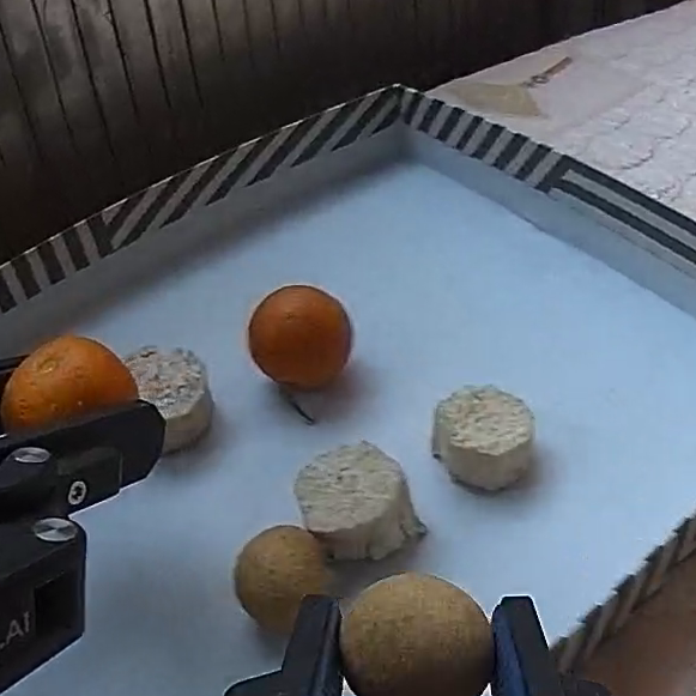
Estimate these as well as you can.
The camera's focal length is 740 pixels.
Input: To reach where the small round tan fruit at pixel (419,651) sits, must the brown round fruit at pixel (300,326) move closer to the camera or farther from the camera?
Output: closer
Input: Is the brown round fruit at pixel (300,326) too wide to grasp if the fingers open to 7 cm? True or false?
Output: false
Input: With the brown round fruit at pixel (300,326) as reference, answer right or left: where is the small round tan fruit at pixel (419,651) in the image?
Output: right
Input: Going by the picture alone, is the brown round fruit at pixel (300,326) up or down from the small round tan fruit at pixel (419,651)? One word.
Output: up
